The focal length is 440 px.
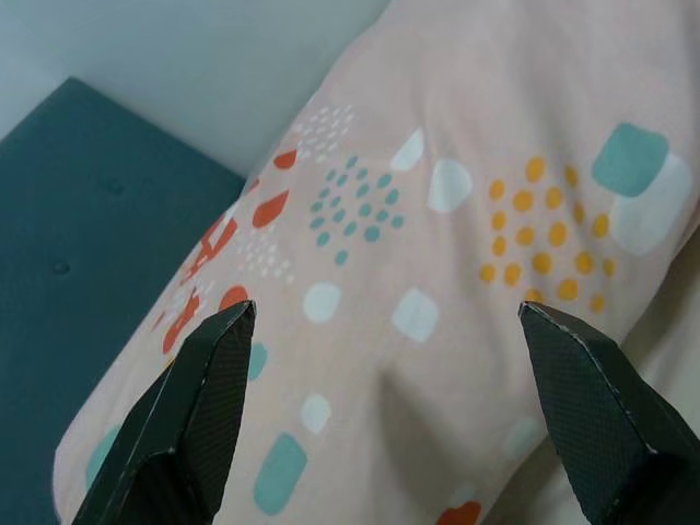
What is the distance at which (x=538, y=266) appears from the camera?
0.14 m

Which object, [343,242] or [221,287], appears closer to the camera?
[343,242]

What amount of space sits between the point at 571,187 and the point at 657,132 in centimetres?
3.0

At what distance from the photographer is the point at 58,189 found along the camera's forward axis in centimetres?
92.5

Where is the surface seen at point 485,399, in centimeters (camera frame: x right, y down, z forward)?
(4.1, 4.5, 13.4)

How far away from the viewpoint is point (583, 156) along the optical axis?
14.6 cm

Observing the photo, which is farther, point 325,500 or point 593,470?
point 325,500

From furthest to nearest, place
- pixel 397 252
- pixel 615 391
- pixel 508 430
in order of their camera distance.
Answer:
pixel 397 252 → pixel 508 430 → pixel 615 391

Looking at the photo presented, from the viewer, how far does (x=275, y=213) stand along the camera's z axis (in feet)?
0.70

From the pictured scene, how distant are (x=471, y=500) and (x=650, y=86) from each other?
0.482ft

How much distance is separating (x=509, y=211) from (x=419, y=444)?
0.08 meters

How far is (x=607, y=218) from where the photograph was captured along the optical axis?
0.14 m

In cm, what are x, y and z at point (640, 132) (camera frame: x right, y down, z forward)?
(9.2, -3.9, 14.1)

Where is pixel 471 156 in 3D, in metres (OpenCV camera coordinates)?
(0.044, -0.036, 0.162)

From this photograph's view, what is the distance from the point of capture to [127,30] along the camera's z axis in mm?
928

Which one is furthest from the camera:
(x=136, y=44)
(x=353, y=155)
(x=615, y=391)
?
(x=136, y=44)

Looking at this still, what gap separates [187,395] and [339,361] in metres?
0.08

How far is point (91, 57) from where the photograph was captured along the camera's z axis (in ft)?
3.25

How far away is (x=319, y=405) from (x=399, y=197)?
84mm

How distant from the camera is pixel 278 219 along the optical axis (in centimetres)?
20.9

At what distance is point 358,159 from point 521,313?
10.6 cm

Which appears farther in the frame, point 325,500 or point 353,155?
point 353,155

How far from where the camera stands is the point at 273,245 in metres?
0.20
